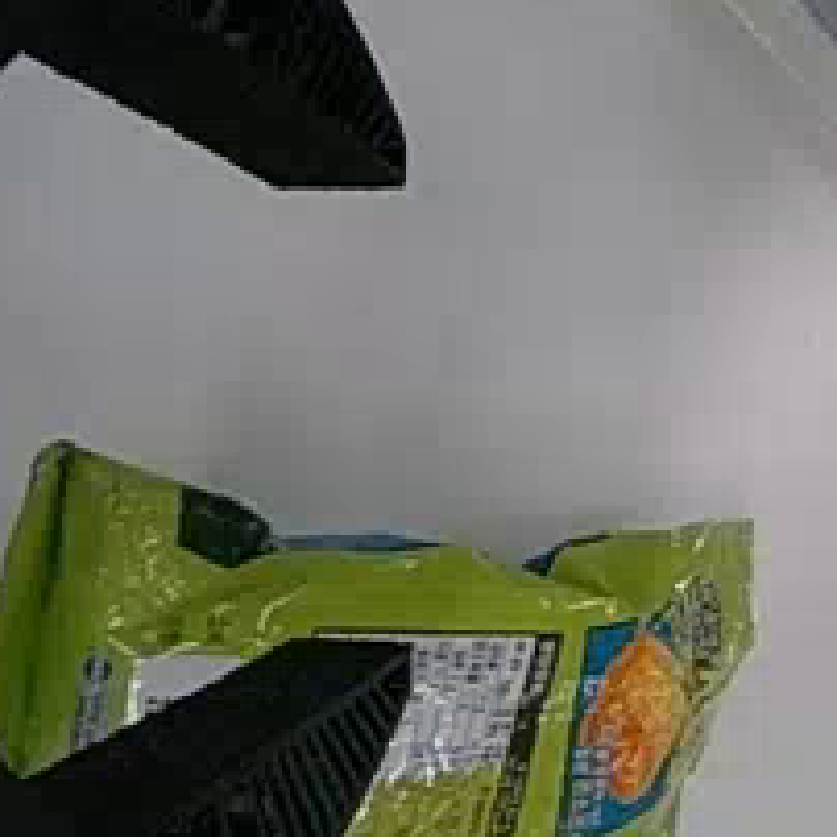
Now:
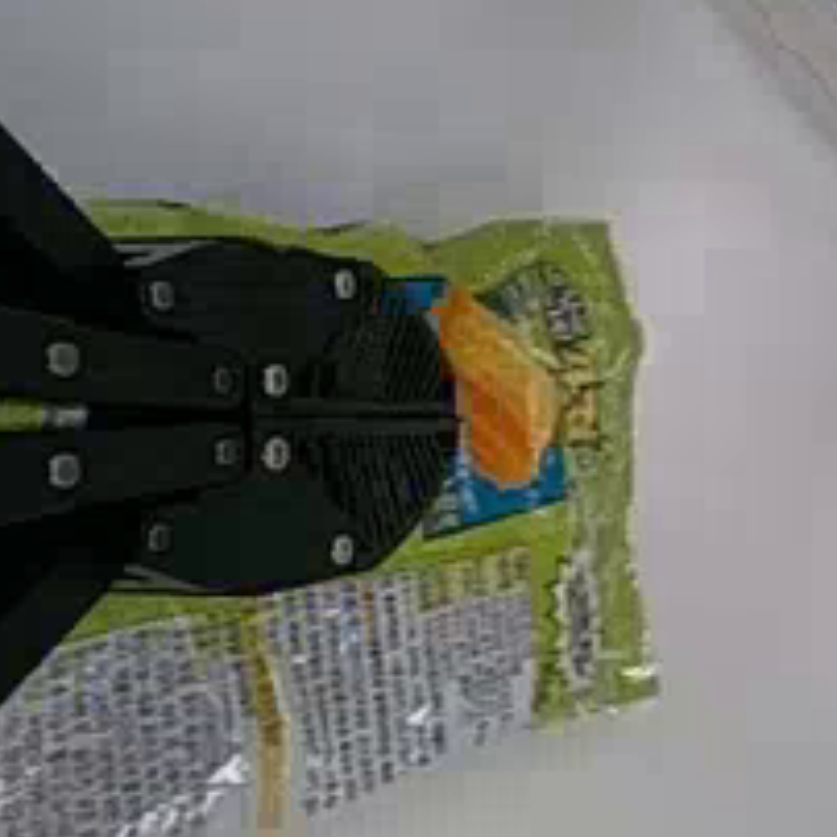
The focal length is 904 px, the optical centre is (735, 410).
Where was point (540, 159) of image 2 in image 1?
[687, 359]
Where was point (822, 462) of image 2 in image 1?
out of view
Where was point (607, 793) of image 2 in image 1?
out of view
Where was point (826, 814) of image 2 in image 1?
out of view
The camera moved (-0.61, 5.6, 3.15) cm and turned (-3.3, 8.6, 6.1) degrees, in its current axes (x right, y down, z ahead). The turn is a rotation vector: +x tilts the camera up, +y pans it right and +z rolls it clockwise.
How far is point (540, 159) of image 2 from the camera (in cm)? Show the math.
Same point in image 1: (687, 359)
Lens distortion: small
With the camera's turn undone = (687, 359) rotated by (3.3, -8.6, -6.1) degrees = (540, 318)
Disparity in y = 318 − 159 = 159 px
Pixels from centre = 318 − 410 = -92 px
Depth = (focal length × move down − pixels from centre × move ahead) ÷ disparity = (904 × 5.6 − (-92) × 3.15) ÷ 159 = (5062.4 − (-289.8)) ÷ 159 = 5352.2 ÷ 159 = 33.7 cm
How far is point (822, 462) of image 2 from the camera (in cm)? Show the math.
Same point in image 1: out of view, so can't triangulate
Estimated depth ≈ 45.2 cm
